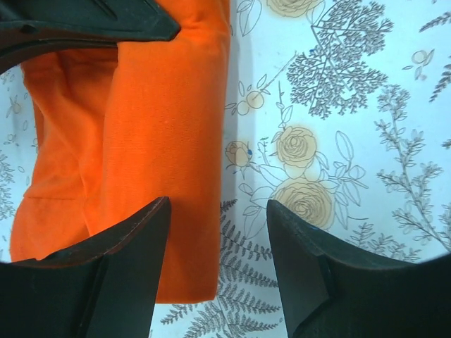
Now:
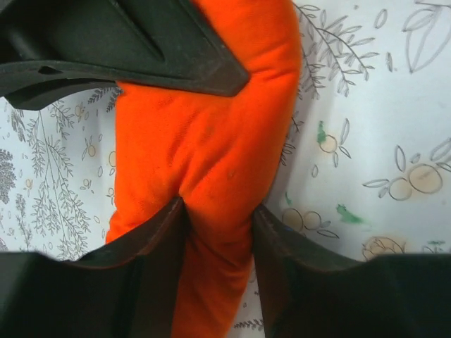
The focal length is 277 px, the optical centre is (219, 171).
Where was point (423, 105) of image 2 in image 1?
[250, 55]
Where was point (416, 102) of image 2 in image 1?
[246, 53]
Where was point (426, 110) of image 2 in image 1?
[252, 58]
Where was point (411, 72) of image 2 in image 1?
[243, 36]
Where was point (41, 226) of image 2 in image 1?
out of view
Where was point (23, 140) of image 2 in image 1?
out of view
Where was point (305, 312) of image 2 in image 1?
on the gripper
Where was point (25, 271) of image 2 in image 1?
on the gripper
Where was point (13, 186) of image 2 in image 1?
out of view
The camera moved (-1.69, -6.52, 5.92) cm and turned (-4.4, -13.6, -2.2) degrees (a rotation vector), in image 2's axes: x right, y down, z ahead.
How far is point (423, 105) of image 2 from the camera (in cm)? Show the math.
In image 1: (250, 55)
Lens distortion: small
Without the rotation = (250, 55) rotated by (4.4, 13.6, 2.2) degrees = (328, 24)
Disparity in x = 328 - 423 = -95 px
Pixels from centre = 328 - 219 = 109 px
Depth = (focal length · move right - pixels from centre · move ahead) / disparity = (277 · (-1.69) - 109 · 5.92) / (-95) = (-468.13 - 645.28) / (-95) = -1113.41 / (-95) = 11.7 cm
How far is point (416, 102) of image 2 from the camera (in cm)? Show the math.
In image 1: (246, 53)
Lens distortion: small
Without the rotation = (246, 53) rotated by (4.4, 13.6, 2.2) degrees = (323, 22)
Disparity in x = 323 - 416 = -93 px
Pixels from centre = 323 - 219 = 104 px
Depth = (focal length · move right - pixels from centre · move ahead) / disparity = (277 · (-1.69) - 104 · 5.92) / (-93) = (-468.13 - 615.68) / (-93) = -1083.81 / (-93) = 11.7 cm
